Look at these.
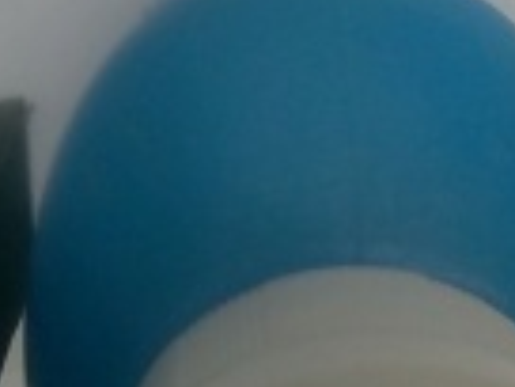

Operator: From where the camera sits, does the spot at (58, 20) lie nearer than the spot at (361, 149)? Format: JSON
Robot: {"result": false}
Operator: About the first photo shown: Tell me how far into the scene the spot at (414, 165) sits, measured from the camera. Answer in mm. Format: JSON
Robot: {"result_mm": 74}
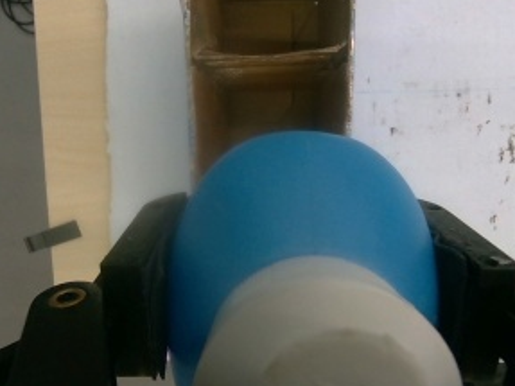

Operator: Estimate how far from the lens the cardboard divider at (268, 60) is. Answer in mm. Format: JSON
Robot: {"result_mm": 271}
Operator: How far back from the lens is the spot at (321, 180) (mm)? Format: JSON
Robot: {"result_mm": 81}
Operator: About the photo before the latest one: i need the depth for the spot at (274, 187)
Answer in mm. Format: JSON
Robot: {"result_mm": 72}
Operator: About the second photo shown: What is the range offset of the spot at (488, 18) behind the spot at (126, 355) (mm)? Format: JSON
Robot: {"result_mm": 323}
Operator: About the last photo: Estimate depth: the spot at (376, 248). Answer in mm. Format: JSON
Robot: {"result_mm": 76}
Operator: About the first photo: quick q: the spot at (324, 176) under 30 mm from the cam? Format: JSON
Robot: {"result": false}
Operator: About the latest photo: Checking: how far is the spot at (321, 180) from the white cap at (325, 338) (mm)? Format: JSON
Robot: {"result_mm": 37}
